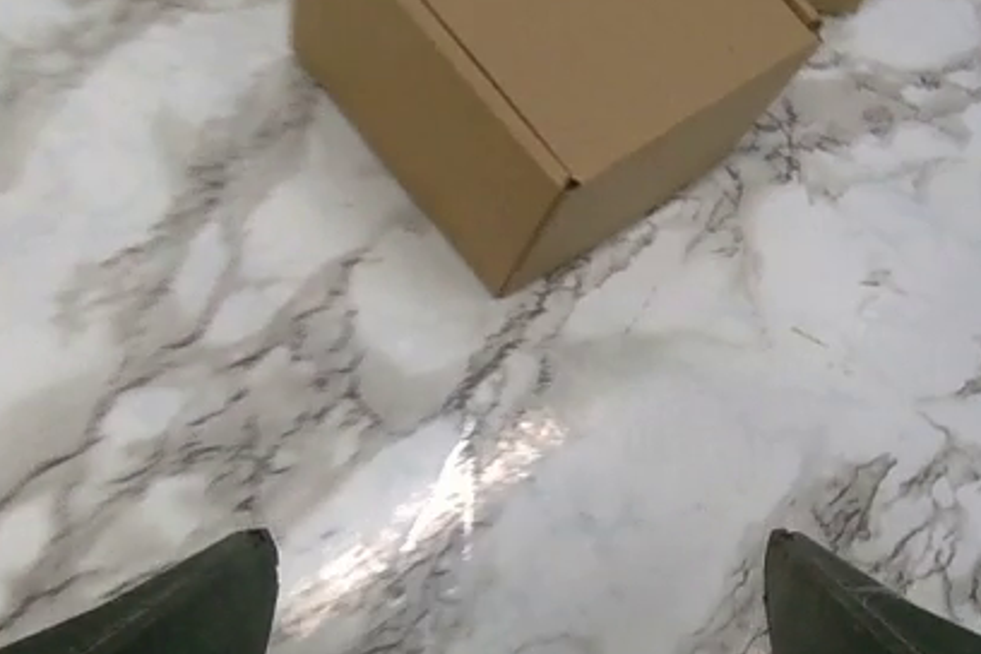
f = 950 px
Along the direction of approach, how far does the box located at 547,30 lie ahead of the tips?
roughly 0.153 metres

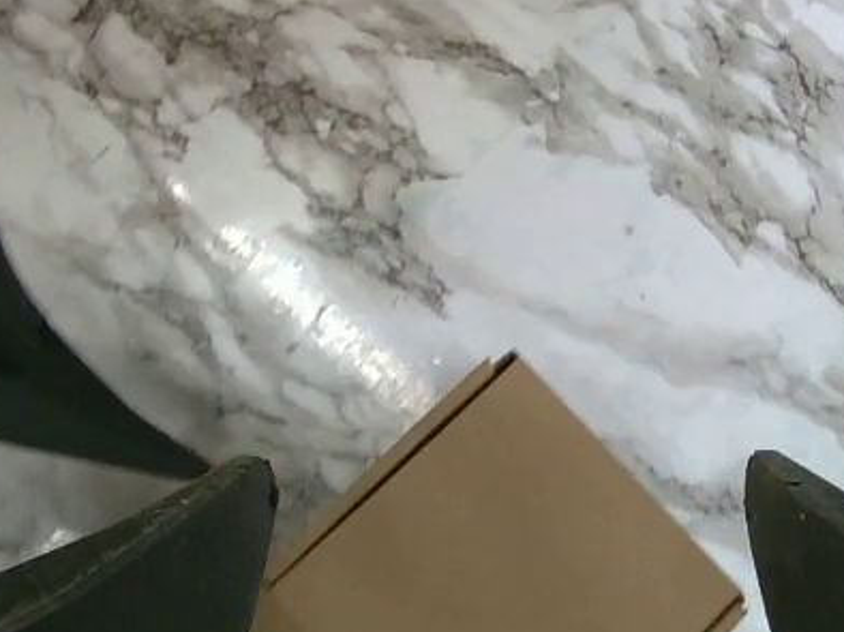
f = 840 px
Along the direction of approach, how far does the box located at 498,607 lie ahead of the tips?
roughly 0.026 metres

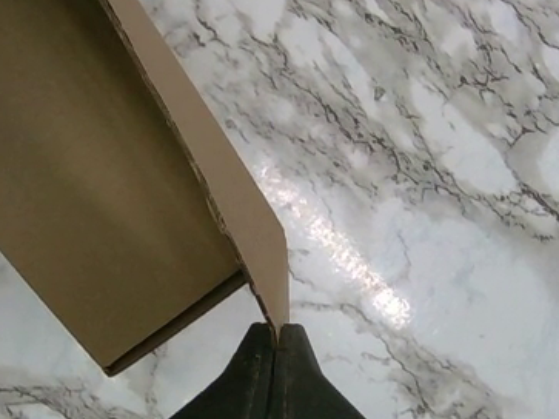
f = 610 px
Along the direction of approach, how far does the box located at 16,57 lie ahead of the tips?
roughly 0.051 metres

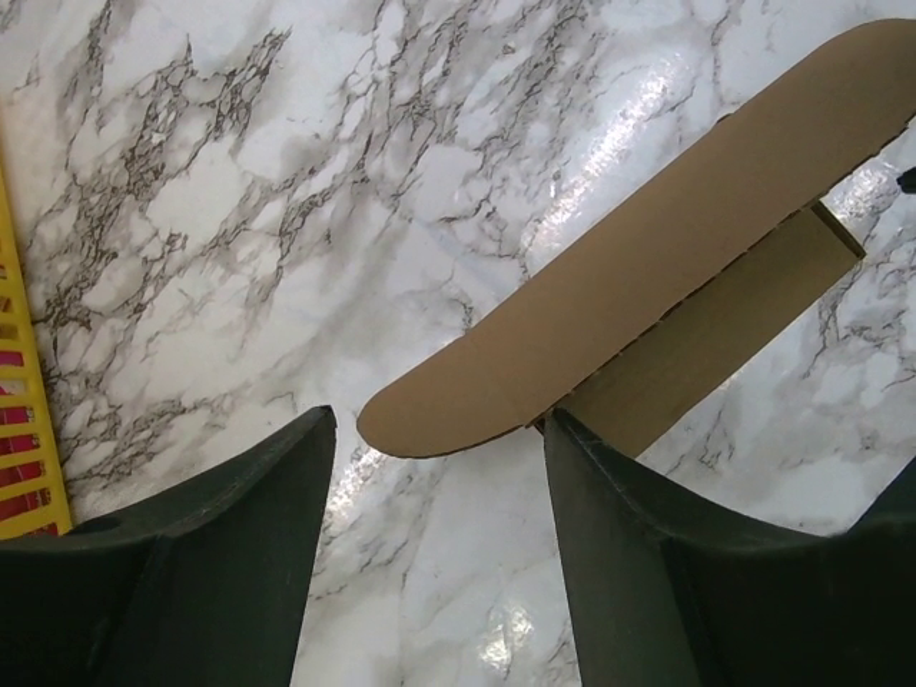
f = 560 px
Along the direction of approach, how far does the cardboard located at 770,158 lie ahead of the tips?
roughly 0.051 metres

